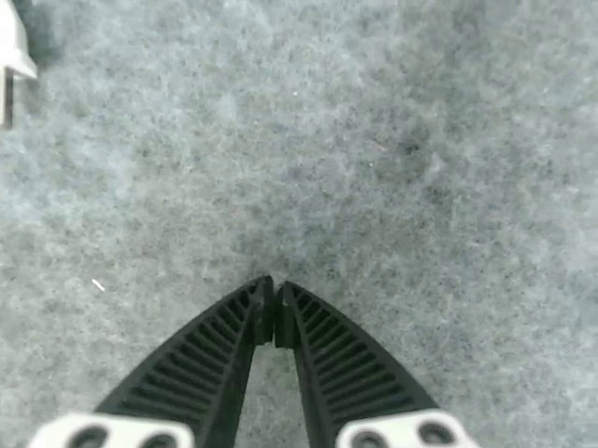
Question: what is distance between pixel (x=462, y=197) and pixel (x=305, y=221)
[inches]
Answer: 1.9

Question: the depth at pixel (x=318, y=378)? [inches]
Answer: 3.5

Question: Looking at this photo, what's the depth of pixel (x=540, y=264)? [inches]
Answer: 5.2

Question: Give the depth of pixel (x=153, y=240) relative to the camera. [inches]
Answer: 4.9

